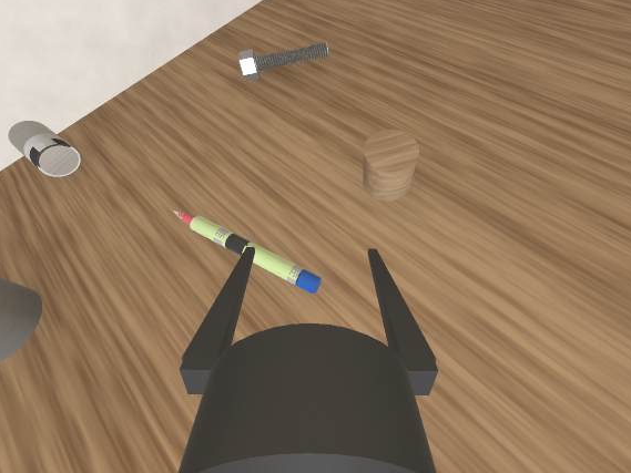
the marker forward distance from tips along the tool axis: 1.7 centimetres.
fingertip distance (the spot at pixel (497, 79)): 24.5 centimetres.
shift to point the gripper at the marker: Left by 3.6 centimetres, down by 1.6 centimetres.
